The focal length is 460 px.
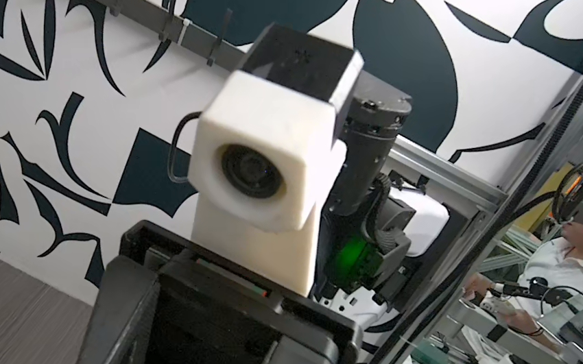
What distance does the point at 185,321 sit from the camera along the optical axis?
166 mm

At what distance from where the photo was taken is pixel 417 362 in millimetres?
1013

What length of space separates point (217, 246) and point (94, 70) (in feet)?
2.056

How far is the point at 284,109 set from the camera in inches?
4.74

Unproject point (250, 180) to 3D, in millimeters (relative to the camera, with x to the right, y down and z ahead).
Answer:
(-12, 0, 129)

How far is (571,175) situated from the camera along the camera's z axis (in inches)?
22.12

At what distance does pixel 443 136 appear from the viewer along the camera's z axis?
29.83 inches

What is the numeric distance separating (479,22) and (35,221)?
75.3cm

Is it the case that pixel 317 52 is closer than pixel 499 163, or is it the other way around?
pixel 317 52

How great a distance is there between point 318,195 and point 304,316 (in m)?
0.059

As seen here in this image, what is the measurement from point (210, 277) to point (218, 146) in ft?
0.210

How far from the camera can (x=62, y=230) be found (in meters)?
0.770

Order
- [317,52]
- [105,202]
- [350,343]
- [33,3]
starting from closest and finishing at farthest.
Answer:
[317,52]
[350,343]
[33,3]
[105,202]

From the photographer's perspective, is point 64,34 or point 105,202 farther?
point 105,202

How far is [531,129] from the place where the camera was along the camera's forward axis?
0.761m

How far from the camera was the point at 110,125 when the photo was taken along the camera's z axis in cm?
72.8

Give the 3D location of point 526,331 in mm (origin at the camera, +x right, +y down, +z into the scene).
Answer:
(369, 233, 807)

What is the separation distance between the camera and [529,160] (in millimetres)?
752

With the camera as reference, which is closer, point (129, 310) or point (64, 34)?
point (129, 310)

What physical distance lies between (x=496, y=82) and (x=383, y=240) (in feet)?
1.731

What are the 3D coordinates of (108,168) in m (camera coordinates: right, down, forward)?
(-0.310, -0.023, 0.746)

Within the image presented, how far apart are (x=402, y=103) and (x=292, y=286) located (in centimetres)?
10.2

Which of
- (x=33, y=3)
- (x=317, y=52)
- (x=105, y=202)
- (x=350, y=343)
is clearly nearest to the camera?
(x=317, y=52)
